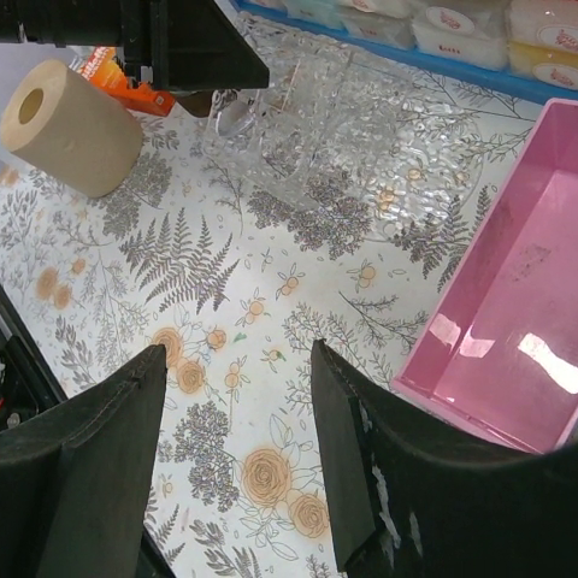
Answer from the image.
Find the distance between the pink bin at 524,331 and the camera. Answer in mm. 274 mm
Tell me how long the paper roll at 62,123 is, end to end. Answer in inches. 5.6 in
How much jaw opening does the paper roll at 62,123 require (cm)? 10.1 cm
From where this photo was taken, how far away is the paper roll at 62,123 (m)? 0.451 m
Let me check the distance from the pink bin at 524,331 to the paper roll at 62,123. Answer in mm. 425 mm
